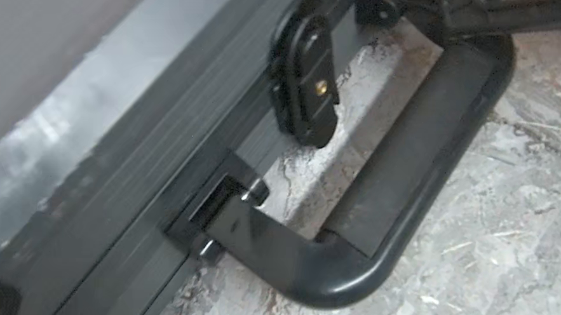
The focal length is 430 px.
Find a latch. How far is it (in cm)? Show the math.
Pixel: (303, 82)
Opposite edges: (293, 5), (310, 146)
Span in the image = √((310 − 293)² + (146 − 5)²) = 142 px
Actual span ≈ 5.4 cm
Depth = focal length × actual span / span in the image = 430 × 5.4 / 142 = 16.4 cm
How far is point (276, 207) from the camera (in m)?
0.191
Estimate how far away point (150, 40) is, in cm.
10.9
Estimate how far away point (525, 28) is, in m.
0.147
